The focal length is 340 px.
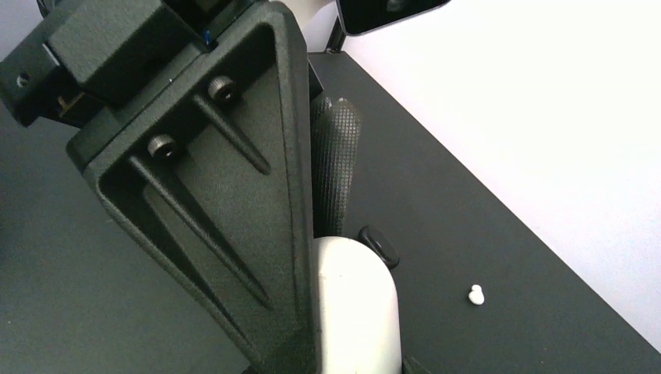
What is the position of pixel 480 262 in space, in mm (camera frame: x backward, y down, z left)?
(-518, 116, -237)

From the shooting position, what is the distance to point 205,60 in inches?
3.52

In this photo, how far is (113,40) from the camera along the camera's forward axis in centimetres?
8.8

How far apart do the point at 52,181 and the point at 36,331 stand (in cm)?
16.9

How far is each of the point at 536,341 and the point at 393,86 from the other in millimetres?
573

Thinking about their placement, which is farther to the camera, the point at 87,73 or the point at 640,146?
the point at 640,146

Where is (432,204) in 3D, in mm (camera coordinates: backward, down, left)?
(-571, 28, -178)

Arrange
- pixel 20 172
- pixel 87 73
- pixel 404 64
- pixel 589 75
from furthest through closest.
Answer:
pixel 404 64 → pixel 589 75 → pixel 20 172 → pixel 87 73

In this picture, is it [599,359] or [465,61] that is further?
[465,61]

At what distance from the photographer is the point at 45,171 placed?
1.240 feet

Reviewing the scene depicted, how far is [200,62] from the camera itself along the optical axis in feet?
0.294

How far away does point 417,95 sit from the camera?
747 mm

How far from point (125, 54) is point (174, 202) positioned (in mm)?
41

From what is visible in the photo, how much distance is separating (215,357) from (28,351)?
0.147 m

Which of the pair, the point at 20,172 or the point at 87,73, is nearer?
the point at 87,73

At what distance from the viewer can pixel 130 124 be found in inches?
3.72

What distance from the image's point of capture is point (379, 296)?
10.0 cm

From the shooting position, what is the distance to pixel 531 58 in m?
0.564

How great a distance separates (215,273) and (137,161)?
0.039 m

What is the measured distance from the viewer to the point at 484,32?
2.004ft

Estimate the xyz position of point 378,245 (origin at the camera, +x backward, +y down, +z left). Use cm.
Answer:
(-44.1, 7.5, -6.7)

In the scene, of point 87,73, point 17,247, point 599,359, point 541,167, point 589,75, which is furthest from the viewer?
point 541,167

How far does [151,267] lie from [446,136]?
1.983ft
